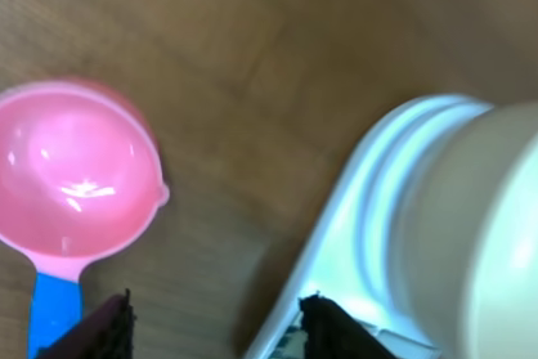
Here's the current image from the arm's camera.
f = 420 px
the scoop seen at (55,162) separation from fingertips (mm): 109
lateral correction for the white scale seen at (343,268): right
fingertips to the white scale seen at (343,268) along approach axis (mm): 125
